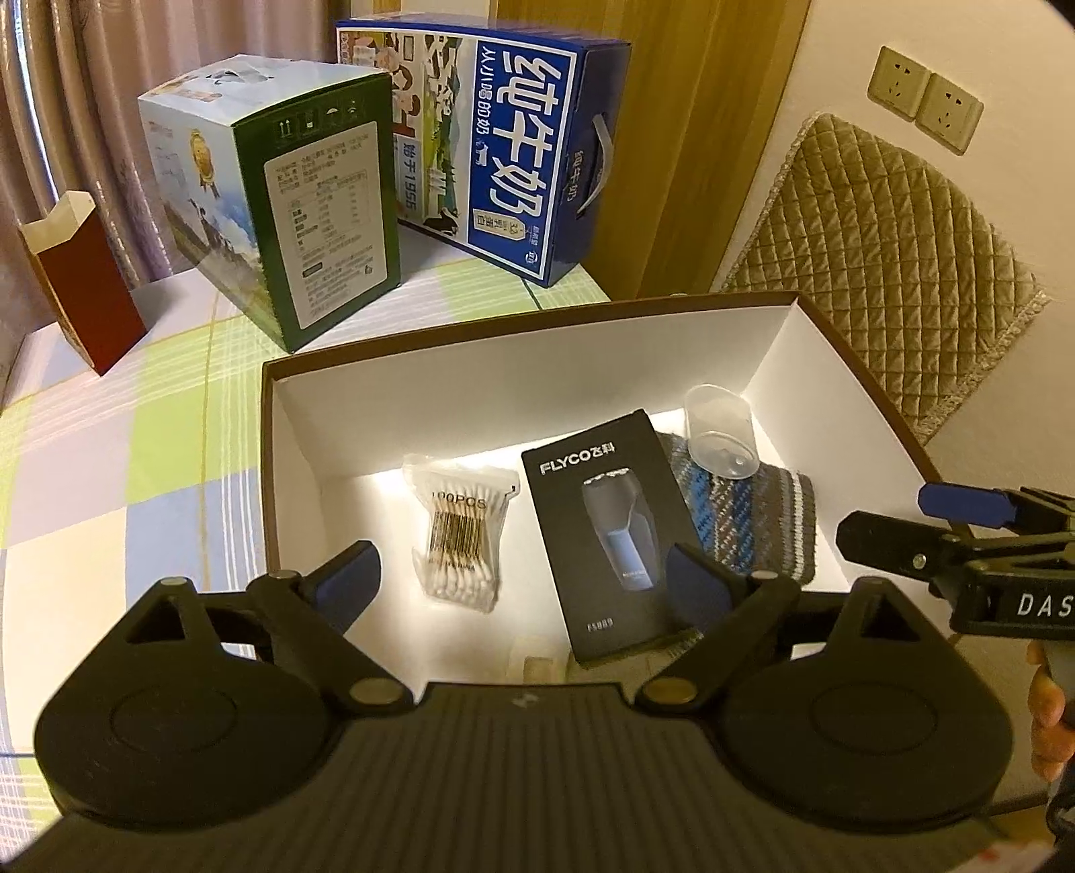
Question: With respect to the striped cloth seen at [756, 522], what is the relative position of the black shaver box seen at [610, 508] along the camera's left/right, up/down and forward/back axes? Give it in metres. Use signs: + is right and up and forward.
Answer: (-0.11, 0.02, -0.04)

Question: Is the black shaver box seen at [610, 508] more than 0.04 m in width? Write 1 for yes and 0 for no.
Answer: 1

